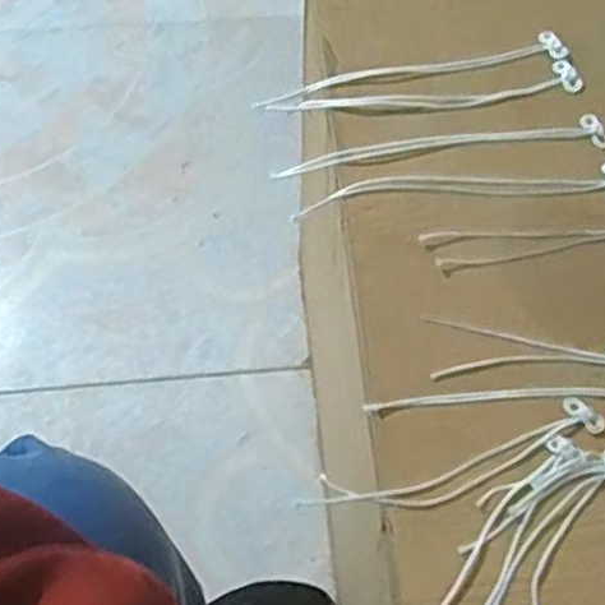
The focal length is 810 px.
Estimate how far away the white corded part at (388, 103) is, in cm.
51.4
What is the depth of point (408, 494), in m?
0.395
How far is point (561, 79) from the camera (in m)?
0.499
